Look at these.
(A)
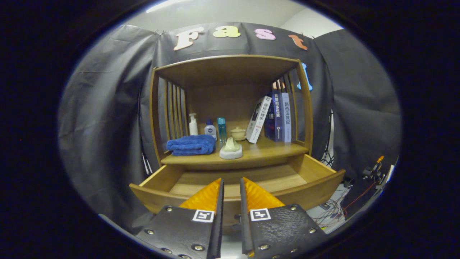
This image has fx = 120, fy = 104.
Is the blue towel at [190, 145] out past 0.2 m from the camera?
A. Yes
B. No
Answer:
A
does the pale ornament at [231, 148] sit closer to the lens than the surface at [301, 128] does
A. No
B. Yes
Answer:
B
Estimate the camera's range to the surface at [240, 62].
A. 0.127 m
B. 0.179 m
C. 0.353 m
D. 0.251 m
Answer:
C
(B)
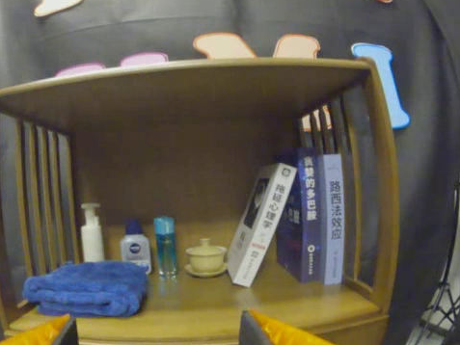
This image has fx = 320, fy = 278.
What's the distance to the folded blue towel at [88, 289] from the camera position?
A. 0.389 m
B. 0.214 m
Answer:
A
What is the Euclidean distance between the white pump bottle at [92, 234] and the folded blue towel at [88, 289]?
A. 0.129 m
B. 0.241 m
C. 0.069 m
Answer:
B
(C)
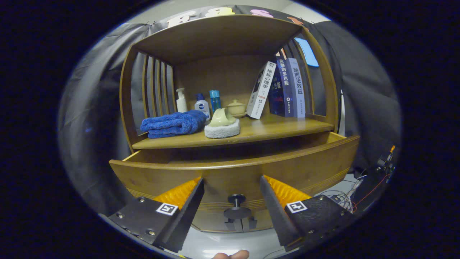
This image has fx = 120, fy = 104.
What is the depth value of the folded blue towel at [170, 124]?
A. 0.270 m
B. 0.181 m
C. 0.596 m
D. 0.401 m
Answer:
A
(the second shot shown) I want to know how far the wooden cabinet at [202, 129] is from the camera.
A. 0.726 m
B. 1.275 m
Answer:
A
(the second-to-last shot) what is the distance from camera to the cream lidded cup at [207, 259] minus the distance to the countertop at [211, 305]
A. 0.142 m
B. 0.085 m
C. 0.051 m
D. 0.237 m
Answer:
A
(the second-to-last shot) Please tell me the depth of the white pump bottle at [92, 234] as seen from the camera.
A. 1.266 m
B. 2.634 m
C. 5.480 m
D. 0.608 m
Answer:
D
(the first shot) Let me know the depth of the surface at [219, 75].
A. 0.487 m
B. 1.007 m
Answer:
A
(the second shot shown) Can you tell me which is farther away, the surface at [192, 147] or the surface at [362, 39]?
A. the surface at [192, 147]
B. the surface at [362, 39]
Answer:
B
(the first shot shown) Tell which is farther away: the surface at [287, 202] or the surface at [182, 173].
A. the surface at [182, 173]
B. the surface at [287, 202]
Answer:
A
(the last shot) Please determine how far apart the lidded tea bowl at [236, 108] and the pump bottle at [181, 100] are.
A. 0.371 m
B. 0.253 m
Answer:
B
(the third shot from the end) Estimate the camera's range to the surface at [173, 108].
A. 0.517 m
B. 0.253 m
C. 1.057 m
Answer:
A
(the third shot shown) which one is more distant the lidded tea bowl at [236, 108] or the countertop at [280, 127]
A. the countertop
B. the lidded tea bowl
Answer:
B
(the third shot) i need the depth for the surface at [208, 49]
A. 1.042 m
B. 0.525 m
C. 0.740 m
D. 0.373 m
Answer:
D
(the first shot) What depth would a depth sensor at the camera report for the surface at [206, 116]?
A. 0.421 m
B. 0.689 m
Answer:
B
